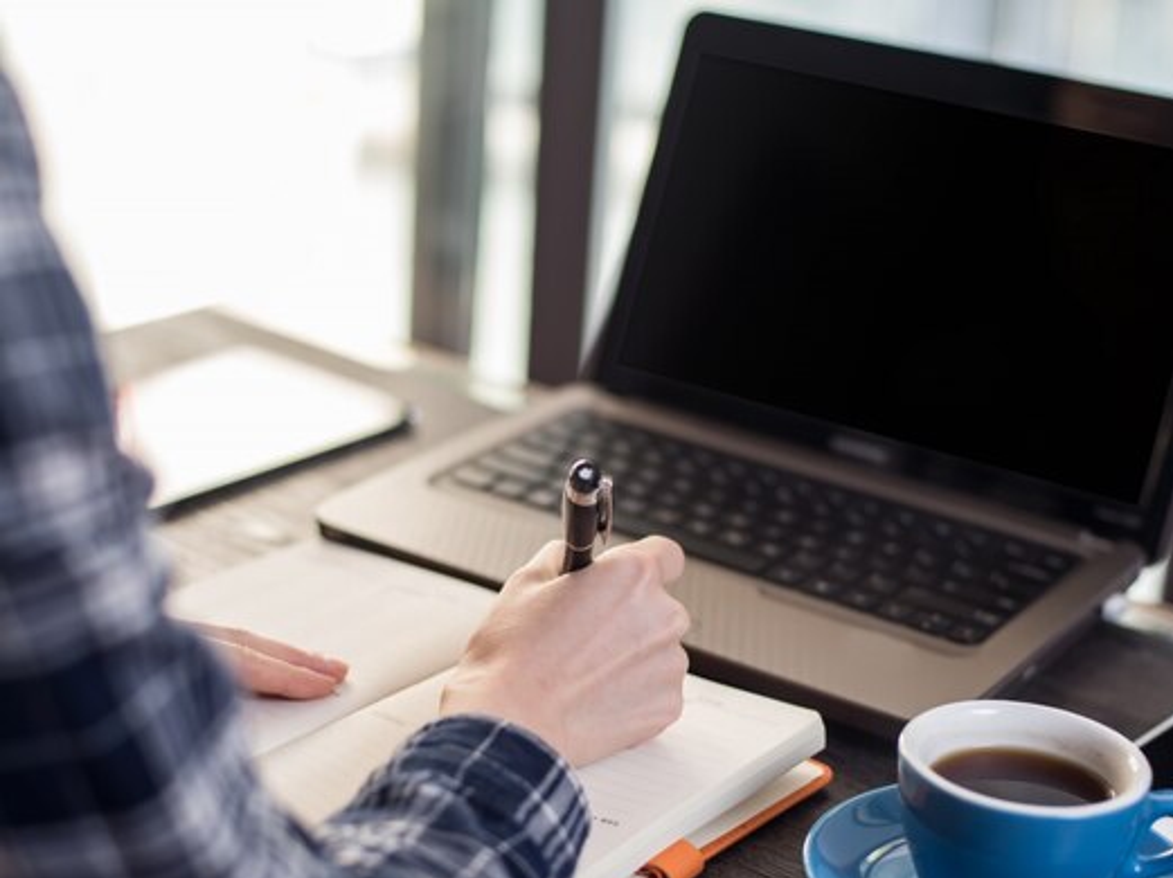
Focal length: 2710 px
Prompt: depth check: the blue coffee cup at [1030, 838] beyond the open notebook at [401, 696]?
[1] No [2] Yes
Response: [1]

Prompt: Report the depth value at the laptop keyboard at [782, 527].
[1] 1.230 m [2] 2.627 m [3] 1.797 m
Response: [1]

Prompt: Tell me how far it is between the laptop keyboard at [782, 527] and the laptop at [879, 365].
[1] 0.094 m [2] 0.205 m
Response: [1]

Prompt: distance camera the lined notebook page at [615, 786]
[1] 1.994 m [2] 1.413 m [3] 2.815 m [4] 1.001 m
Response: [4]

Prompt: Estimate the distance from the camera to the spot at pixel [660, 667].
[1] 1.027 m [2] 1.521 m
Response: [1]

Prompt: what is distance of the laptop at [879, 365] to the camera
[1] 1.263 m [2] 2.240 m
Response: [1]

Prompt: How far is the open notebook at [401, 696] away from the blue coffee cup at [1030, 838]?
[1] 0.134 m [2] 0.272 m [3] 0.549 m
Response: [2]

